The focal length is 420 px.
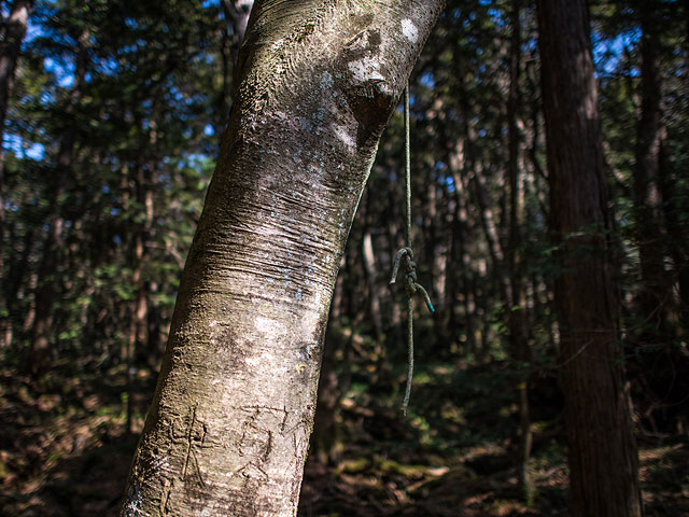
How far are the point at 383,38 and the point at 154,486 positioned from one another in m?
1.17

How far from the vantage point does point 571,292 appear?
3.38 m

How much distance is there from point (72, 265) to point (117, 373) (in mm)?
3104

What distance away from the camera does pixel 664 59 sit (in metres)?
4.36

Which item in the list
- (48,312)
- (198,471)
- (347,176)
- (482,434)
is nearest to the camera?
(198,471)

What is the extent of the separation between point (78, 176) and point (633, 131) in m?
11.0

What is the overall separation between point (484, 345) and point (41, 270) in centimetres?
997

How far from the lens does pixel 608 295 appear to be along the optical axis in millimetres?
3221

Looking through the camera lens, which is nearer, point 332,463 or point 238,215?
point 238,215

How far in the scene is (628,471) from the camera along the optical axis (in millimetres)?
3012

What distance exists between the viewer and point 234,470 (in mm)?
869

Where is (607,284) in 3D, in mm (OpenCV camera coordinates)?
(2015, 202, 3234)

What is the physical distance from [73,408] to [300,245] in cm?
958

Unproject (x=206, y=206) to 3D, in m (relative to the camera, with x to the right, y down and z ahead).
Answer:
(-0.36, -0.13, 1.08)

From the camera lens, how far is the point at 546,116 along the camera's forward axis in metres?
3.84

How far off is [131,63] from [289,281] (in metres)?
5.80

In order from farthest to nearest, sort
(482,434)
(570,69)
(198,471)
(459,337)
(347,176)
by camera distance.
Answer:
(459,337), (482,434), (570,69), (347,176), (198,471)

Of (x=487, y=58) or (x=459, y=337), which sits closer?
(x=487, y=58)

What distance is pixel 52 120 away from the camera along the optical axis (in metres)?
7.13

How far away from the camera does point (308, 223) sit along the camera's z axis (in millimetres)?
1021

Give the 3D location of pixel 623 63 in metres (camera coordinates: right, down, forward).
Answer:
(3.29, -2.30, 4.97)

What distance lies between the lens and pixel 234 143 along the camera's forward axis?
41.2 inches

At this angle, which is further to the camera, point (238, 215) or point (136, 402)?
point (136, 402)
